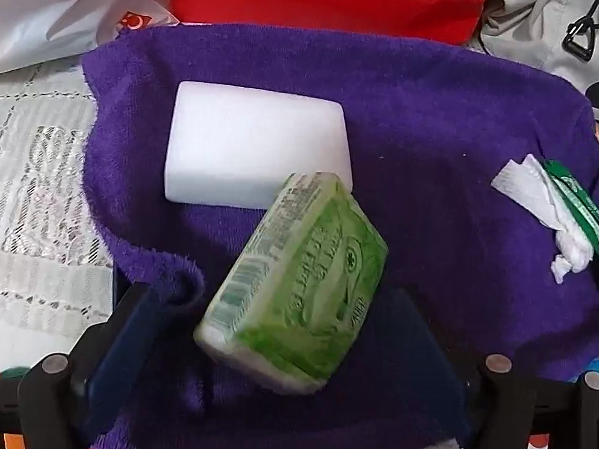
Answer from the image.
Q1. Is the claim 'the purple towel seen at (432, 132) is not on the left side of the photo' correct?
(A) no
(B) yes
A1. (B)

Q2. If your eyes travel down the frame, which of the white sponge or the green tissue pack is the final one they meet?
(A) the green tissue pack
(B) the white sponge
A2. (A)

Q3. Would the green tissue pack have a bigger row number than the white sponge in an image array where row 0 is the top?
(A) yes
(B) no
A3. (A)

